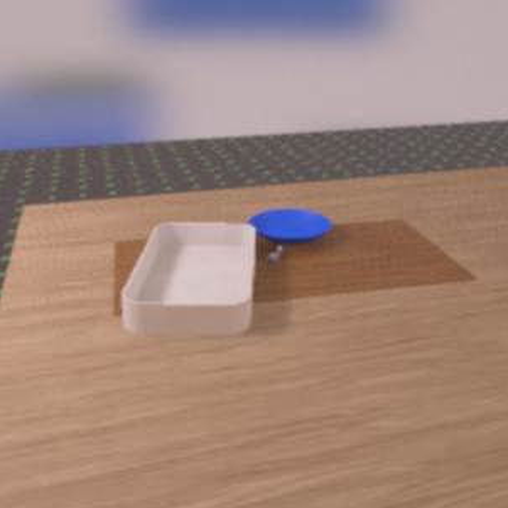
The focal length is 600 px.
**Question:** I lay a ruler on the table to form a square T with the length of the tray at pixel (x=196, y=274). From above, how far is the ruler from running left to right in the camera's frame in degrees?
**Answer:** 2°

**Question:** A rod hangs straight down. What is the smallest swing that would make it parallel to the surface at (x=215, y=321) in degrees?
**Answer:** 0°

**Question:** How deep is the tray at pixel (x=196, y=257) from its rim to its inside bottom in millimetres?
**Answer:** 43 millimeters

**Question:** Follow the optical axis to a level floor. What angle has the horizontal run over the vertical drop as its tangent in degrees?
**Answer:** 66°

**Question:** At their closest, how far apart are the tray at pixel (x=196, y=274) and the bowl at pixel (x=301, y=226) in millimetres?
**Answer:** 16 millimeters

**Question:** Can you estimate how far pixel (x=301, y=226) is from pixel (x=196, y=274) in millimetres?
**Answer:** 276 millimeters

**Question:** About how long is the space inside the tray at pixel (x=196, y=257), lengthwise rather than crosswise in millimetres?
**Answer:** 296 millimeters

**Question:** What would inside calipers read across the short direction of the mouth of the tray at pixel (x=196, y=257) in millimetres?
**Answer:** 169 millimeters

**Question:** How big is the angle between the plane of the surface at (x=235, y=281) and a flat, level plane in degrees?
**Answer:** 0°

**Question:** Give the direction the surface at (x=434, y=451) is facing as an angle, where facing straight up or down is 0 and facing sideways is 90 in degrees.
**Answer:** 0°

